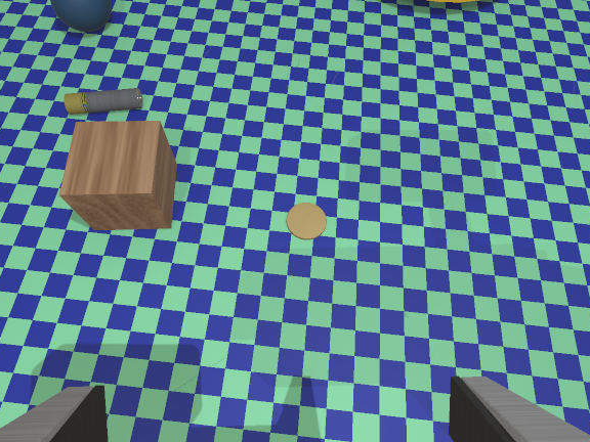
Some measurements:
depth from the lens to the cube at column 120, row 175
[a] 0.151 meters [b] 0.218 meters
b
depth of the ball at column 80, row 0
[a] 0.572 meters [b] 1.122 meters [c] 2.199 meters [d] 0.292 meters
d
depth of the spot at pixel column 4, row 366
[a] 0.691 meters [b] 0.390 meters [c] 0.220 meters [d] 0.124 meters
c
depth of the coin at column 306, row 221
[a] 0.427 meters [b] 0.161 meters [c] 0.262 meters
c
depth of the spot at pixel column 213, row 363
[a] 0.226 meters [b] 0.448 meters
a
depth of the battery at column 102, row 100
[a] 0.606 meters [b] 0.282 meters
b
